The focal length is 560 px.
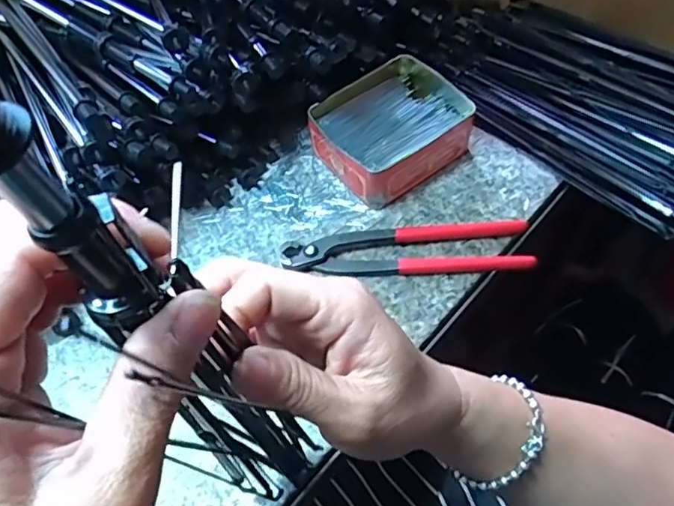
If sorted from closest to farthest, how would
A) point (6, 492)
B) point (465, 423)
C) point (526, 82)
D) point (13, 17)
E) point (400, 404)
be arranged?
point (6, 492) < point (400, 404) < point (465, 423) < point (13, 17) < point (526, 82)

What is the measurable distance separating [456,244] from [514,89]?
0.18 metres

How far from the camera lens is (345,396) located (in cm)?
20.8

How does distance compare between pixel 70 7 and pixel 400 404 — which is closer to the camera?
pixel 400 404

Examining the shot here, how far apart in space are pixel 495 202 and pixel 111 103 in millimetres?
322

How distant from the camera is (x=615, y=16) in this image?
0.57m

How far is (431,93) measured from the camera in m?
0.52

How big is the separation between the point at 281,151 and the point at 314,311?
34.3 cm

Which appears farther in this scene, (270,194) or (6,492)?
(270,194)

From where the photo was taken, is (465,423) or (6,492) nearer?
(6,492)

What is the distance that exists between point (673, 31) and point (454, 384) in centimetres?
46.2

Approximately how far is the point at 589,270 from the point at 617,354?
0.17m

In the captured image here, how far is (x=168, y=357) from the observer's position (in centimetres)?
14.2

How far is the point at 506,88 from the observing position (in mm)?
542

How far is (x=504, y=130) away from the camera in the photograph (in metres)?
0.53

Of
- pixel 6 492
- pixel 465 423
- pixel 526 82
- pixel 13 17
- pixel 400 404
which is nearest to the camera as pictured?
pixel 6 492

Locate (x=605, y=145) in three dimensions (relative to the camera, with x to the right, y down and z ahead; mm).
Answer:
(232, -92, 484)

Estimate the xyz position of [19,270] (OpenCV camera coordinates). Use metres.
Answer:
(-0.073, 0.004, 0.129)

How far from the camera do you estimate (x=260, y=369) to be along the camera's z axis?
195 millimetres

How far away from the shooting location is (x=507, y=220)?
1.527 ft

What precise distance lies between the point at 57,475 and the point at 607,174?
0.46 m

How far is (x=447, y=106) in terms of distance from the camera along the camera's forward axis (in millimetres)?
509

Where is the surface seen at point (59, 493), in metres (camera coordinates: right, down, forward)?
(-0.065, 0.056, 0.131)
